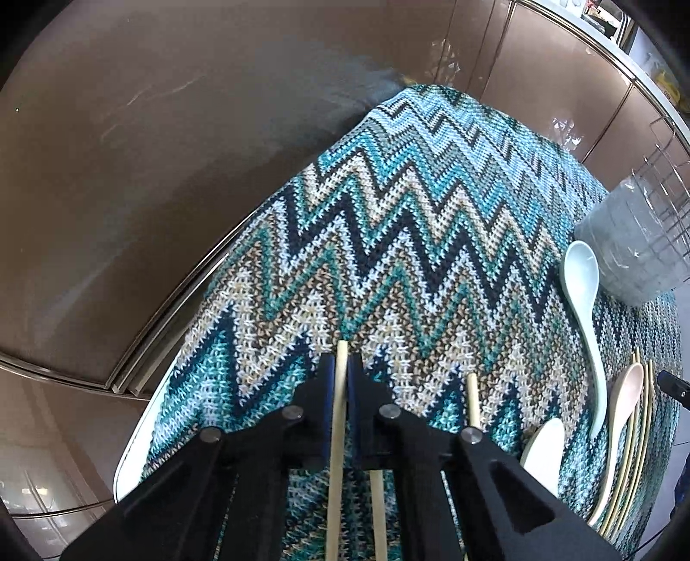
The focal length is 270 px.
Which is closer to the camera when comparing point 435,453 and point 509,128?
point 435,453

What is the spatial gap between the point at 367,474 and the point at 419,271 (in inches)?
4.42

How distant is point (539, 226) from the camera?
6.88 inches

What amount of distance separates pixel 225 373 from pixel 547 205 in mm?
294

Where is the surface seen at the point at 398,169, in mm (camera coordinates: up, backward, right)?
(90, -179, 43)

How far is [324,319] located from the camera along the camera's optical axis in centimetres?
13.4

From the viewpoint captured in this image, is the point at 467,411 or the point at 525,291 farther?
the point at 525,291

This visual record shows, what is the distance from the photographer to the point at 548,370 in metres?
0.126

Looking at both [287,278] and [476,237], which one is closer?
[287,278]

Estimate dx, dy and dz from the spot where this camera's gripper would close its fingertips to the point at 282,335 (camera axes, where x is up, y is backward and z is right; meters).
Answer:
(0.013, 0.001, -0.029)

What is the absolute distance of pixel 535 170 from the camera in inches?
8.24

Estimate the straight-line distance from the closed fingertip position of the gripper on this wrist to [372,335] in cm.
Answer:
2.0

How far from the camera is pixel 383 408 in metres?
0.080

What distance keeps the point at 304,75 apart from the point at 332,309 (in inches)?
6.41

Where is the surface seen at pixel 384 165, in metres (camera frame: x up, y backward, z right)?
(0.092, -0.179, 0.032)

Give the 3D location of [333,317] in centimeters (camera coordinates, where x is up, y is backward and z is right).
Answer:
(-1.4, -13.4, -0.4)

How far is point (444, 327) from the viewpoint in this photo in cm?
13.6

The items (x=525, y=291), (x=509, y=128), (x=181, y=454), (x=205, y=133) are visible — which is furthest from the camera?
(x=509, y=128)

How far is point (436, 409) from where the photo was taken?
118mm

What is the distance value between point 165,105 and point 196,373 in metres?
0.136

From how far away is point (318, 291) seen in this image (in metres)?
0.139

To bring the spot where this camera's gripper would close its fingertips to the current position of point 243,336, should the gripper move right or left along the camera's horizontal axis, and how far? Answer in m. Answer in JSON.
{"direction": "left", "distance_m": 0.048}

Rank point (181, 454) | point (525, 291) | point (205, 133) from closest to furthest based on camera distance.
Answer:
point (181, 454)
point (205, 133)
point (525, 291)

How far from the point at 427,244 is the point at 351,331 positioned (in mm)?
73

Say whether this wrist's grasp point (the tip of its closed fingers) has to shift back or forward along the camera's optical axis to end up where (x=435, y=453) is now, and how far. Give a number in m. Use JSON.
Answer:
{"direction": "back", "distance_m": 0.072}

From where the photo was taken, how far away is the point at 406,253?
152mm

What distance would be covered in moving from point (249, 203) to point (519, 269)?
0.207m
